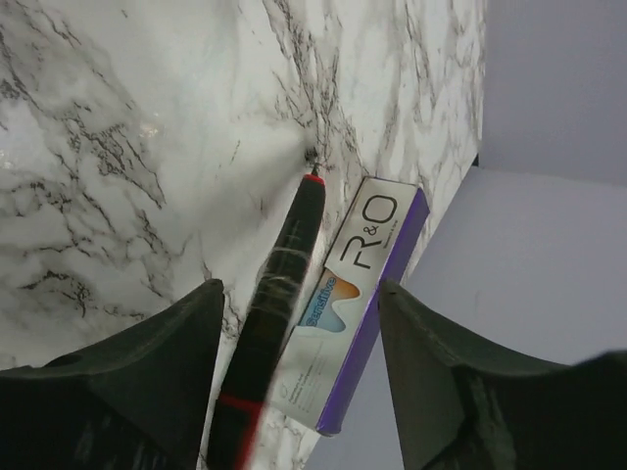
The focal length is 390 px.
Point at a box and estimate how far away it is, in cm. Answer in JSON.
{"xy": [329, 345], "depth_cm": 26.5}
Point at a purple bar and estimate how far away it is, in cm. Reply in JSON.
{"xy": [329, 423], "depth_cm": 25.3}
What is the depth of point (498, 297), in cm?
48.4
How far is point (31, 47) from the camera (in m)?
0.120
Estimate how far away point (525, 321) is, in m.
0.453
